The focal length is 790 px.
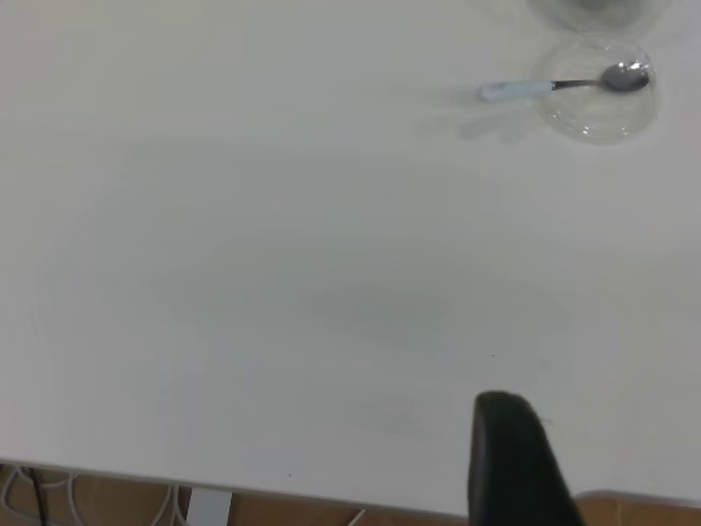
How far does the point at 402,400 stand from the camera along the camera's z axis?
1.565ft

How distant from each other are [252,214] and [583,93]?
254mm

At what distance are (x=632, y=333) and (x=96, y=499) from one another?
1112 mm

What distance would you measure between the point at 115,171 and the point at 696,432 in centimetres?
40.1

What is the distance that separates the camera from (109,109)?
559mm

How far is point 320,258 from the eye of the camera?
515 millimetres

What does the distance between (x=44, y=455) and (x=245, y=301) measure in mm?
146

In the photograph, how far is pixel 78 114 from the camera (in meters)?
0.556

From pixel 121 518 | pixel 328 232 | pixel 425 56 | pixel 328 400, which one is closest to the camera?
pixel 328 400

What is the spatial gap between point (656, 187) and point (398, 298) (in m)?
0.195

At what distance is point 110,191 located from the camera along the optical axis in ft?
1.743

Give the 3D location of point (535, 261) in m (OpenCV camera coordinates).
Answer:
(0.120, -0.001, 0.519)

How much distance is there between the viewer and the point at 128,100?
0.563 meters

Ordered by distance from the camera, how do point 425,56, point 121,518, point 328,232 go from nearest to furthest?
point 328,232, point 425,56, point 121,518

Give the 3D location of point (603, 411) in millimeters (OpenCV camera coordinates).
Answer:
(150, 88, 478)

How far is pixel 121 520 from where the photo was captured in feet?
4.407

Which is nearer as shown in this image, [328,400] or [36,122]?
[328,400]

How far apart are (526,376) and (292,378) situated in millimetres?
143

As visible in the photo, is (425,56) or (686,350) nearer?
(686,350)

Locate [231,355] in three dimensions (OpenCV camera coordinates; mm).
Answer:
(-73, 57, 486)

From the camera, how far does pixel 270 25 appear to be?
59.5 centimetres

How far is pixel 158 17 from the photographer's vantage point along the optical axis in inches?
23.42

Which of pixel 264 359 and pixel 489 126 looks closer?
pixel 264 359
